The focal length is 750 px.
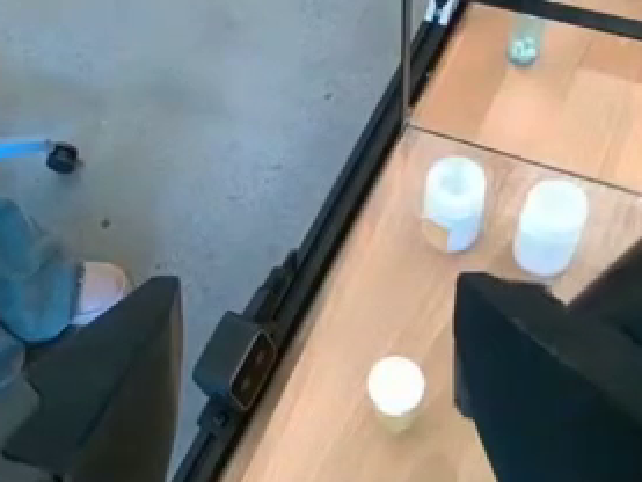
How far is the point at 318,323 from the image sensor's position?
44.9cm

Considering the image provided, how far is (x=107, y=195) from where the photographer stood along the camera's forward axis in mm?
1617

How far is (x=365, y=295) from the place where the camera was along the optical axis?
455mm

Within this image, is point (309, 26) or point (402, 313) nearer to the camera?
point (402, 313)

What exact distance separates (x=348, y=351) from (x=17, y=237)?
86.3cm

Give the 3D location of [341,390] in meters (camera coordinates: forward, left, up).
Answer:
(0.431, -0.010, -0.083)

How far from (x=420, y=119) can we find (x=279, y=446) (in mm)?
267

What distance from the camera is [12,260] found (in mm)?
1148

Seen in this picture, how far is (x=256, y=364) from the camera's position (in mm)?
446

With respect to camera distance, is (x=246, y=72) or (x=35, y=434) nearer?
(x=35, y=434)

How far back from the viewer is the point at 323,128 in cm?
165.1

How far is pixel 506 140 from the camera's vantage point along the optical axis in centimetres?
54.7

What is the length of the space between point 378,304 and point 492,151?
16.1 cm

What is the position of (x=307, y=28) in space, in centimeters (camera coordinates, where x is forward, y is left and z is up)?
(178.6, 3.6, 51.7)

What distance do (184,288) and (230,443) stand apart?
1.078 meters

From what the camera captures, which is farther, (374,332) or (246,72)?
(246,72)

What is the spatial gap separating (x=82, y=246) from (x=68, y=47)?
1.938ft

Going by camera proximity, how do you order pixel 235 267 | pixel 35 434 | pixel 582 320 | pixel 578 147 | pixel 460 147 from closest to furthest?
1. pixel 35 434
2. pixel 582 320
3. pixel 460 147
4. pixel 578 147
5. pixel 235 267

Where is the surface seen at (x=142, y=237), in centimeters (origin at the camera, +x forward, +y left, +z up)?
(156.1, 38.0, 0.9)

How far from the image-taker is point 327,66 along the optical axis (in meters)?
1.729

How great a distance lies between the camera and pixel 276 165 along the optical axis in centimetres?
161.7

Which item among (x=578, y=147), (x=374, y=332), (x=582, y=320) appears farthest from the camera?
(x=578, y=147)
